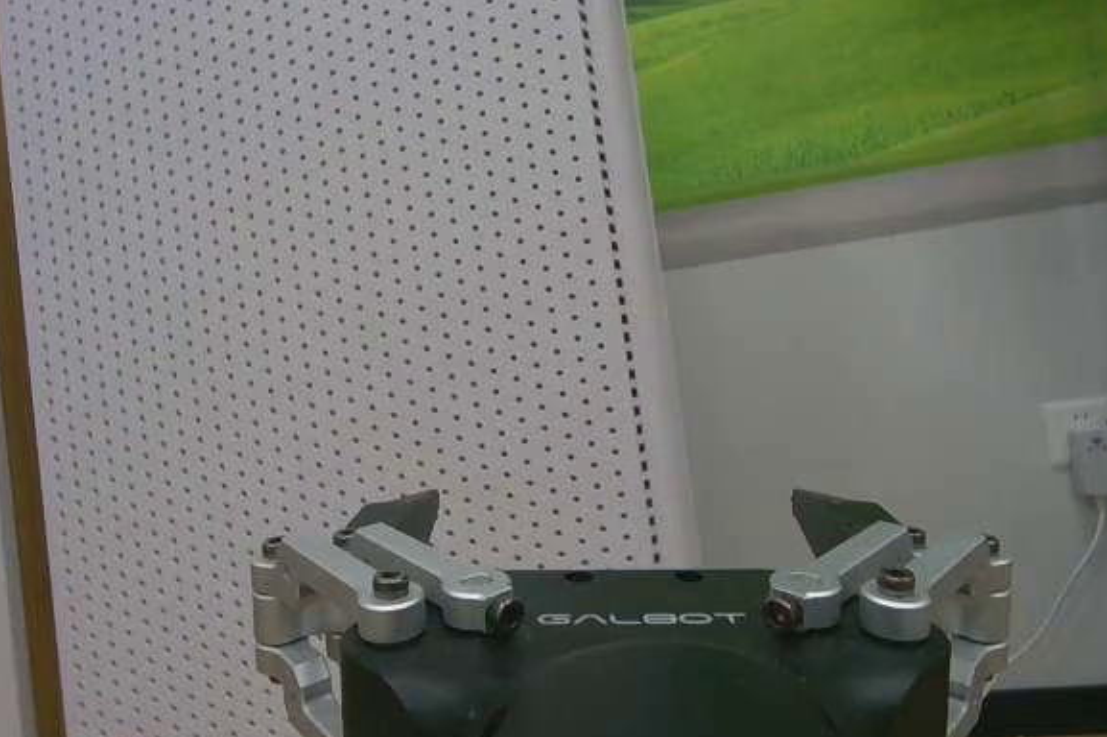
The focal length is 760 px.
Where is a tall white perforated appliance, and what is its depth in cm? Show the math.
Position in the image: (330, 185)
Endpoints: (29, 339), (658, 268)
Apparent size = √((658 − 29)² + (339 − 268)²) = 633 px
Physical size ≈ 54.5 cm
Depth = focal length × physical size / apparent size = 760 × 54.5 / 633 = 65.4 cm
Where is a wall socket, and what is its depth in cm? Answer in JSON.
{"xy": [1081, 415], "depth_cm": 99.0}
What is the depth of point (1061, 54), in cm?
100.9
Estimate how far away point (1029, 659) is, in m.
1.007
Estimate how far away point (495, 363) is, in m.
0.585
